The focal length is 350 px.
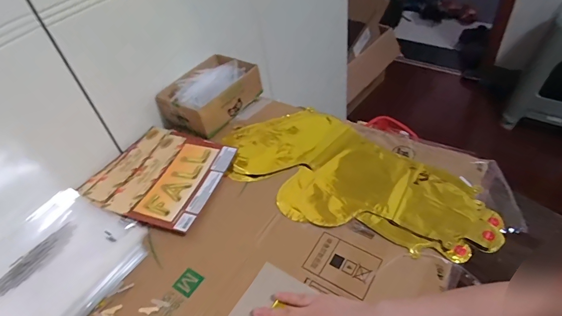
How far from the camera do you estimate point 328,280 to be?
47.1 centimetres

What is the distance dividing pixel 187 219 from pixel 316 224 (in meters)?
0.20

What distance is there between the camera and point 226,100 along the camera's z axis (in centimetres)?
71.1

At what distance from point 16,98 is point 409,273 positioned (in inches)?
24.44

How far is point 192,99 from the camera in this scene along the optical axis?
2.396 feet

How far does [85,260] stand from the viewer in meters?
0.51

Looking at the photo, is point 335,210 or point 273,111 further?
point 273,111

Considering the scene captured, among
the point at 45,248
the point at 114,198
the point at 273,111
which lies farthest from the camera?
the point at 273,111

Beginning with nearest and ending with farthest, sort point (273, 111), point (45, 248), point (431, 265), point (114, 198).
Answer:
point (431, 265)
point (45, 248)
point (114, 198)
point (273, 111)

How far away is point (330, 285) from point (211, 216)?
0.21 meters

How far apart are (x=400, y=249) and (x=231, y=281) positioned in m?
0.24

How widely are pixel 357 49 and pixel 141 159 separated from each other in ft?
5.21

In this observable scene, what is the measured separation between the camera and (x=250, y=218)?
552mm

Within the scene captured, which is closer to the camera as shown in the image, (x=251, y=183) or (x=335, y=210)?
(x=335, y=210)

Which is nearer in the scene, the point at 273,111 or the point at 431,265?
the point at 431,265

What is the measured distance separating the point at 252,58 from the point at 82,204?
2.449ft

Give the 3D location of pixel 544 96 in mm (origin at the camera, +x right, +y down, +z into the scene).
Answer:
(1322, -306, 1777)

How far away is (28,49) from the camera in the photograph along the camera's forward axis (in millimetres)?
523

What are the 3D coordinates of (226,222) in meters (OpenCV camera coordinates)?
(-0.085, 0.099, 0.550)

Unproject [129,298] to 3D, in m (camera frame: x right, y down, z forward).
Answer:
(-0.206, 0.190, 0.481)

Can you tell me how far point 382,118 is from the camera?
3.504 ft

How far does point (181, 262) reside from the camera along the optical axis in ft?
1.67

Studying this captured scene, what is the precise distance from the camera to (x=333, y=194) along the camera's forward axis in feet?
1.83
